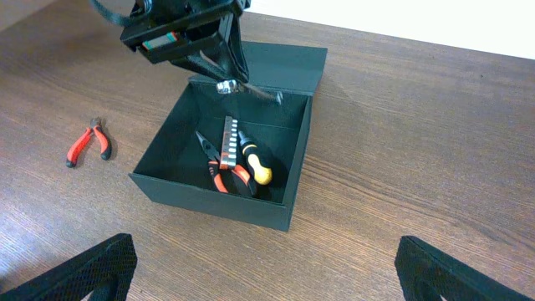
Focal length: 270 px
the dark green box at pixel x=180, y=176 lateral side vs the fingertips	Left
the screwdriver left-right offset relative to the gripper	0.3 inches to the left
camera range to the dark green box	16.6 inches
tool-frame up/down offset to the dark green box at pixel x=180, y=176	5.6 inches down
